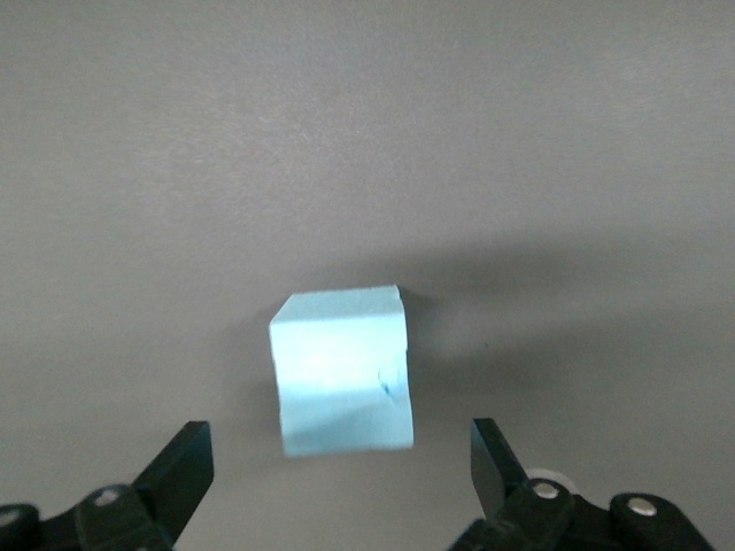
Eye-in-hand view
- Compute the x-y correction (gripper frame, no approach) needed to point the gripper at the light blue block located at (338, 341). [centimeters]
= left by 0.3 and up by 3.5
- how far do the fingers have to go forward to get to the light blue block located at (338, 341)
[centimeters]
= 2.5
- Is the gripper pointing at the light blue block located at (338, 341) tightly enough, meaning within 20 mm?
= No.
